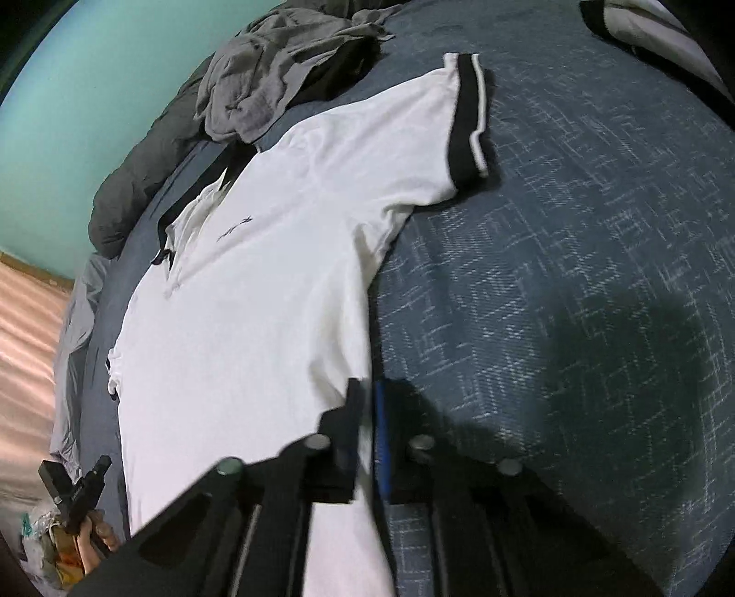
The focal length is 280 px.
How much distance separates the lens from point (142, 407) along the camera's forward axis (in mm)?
263

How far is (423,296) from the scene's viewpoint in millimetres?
129

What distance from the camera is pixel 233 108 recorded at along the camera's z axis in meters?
0.342

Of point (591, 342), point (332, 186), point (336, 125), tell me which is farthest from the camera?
point (336, 125)

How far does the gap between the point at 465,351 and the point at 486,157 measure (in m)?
0.109

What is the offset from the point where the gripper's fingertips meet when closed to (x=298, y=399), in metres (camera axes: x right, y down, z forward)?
(-0.035, 0.007, 0.008)

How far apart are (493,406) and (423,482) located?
0.045m

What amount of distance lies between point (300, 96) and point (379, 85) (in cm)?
15.1

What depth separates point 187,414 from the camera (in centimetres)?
19.3

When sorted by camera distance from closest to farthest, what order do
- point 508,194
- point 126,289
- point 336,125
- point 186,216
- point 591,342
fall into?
1. point 591,342
2. point 508,194
3. point 336,125
4. point 186,216
5. point 126,289

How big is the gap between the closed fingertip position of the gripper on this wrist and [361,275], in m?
0.058

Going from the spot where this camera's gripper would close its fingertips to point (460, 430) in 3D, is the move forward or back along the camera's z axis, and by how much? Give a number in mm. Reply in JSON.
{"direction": "back", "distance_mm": 28}

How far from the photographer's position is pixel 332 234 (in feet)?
0.527

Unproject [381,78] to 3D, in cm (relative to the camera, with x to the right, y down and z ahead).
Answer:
(1.7, -26.2, 23.2)

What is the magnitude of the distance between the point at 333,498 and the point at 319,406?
0.210ft

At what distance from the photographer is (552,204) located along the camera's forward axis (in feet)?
0.340

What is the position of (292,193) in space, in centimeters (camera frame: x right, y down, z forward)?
(-5.7, -9.5, 20.2)

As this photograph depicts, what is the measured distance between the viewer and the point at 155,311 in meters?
0.303

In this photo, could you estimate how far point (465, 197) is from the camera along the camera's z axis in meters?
0.133

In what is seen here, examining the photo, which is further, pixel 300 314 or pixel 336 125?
pixel 336 125

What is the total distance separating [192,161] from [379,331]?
2.403ft

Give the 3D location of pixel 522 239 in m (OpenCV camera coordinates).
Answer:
(0.069, -0.033, 0.109)

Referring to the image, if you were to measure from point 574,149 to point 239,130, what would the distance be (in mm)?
438

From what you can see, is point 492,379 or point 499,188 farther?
point 499,188

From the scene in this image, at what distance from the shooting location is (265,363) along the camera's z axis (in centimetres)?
15.9

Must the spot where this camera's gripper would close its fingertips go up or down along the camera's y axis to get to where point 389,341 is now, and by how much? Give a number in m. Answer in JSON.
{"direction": "up", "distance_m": 0.024}

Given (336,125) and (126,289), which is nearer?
(336,125)
